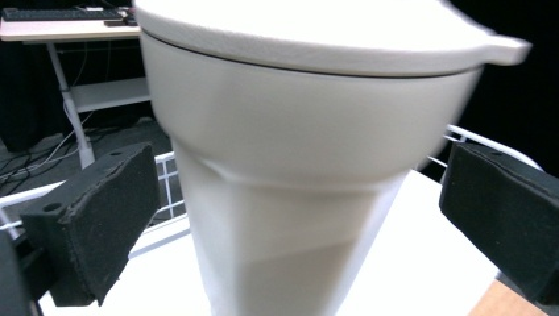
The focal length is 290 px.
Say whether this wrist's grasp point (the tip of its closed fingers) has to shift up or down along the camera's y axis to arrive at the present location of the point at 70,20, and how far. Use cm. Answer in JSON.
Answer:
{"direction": "up", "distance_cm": 63.3}

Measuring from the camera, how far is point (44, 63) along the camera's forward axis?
147.5cm

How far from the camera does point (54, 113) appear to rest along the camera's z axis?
166.4cm

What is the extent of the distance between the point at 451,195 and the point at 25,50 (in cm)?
195.9

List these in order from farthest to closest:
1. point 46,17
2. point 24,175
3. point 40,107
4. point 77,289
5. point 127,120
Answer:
1. point 127,120
2. point 40,107
3. point 24,175
4. point 46,17
5. point 77,289

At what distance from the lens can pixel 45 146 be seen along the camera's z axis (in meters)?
1.654

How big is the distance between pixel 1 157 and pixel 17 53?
572mm

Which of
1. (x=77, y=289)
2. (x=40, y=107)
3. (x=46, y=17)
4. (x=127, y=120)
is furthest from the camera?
(x=127, y=120)

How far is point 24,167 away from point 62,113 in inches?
14.14

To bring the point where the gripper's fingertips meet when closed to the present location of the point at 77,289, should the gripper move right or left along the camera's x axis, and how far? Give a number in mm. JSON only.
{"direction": "left", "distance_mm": 53}

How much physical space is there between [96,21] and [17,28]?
0.295m

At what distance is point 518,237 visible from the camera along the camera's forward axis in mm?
67

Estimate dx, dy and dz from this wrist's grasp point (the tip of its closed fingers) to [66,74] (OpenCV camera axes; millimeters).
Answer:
(-1185, -465, 1452)

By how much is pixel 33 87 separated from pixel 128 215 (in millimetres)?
1963

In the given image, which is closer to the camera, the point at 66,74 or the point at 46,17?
the point at 46,17

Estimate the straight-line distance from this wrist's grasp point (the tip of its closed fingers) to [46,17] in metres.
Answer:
1.684

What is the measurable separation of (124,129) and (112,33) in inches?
33.22

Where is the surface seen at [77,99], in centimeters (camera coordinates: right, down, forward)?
(-108.7, -31.7, 152.3)

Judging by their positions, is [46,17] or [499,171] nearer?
[499,171]

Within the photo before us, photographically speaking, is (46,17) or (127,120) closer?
(46,17)

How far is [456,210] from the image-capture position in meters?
0.085

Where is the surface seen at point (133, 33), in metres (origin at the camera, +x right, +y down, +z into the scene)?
(-0.645, -0.553, 1.256)

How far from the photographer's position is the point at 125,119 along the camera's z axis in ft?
6.369

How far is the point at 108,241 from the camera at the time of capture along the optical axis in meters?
0.068

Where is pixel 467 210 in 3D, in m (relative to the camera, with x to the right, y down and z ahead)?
(0.054, 0.015, 0.081)

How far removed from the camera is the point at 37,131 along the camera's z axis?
162.1 centimetres

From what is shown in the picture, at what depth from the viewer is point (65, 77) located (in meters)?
1.435
